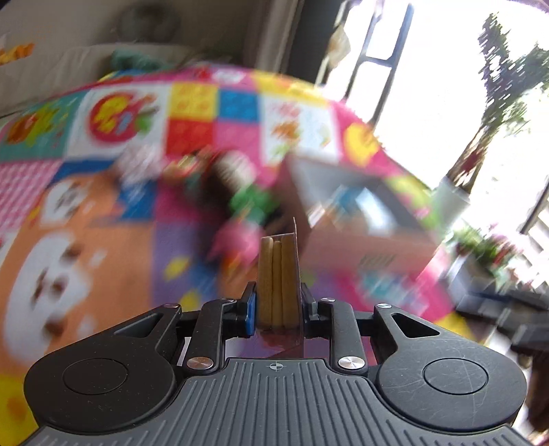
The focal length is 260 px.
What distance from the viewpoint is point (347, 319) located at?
0.084 meters

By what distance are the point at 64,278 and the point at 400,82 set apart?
3069 mm

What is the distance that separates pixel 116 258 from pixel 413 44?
10.182 ft

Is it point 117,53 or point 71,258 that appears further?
point 117,53

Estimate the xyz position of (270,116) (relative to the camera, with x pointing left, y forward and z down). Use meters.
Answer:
(0.011, 0.535, -0.247)

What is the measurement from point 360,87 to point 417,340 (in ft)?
11.293

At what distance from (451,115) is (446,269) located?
7.494ft

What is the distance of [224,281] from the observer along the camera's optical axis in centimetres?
24.7

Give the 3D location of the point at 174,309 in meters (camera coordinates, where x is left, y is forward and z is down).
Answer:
(0.038, 0.088, 0.031)

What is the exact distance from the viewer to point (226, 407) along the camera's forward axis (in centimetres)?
4.5

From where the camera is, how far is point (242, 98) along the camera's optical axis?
0.517 metres

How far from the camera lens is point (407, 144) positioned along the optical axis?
2369mm

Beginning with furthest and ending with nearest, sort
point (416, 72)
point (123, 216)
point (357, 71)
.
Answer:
1. point (357, 71)
2. point (416, 72)
3. point (123, 216)

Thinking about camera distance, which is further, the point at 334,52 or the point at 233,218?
the point at 334,52

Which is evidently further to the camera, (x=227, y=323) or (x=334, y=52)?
(x=334, y=52)

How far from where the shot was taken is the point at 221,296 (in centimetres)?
23.2

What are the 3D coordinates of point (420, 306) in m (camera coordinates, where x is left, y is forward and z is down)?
(-0.189, 0.286, 0.104)

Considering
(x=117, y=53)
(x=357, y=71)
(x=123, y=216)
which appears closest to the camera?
(x=123, y=216)

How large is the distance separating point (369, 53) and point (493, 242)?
8.746ft

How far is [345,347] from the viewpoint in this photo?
6.8 centimetres

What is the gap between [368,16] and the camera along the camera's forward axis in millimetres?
2338

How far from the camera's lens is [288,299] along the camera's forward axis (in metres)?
0.119

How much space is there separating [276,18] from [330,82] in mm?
3132
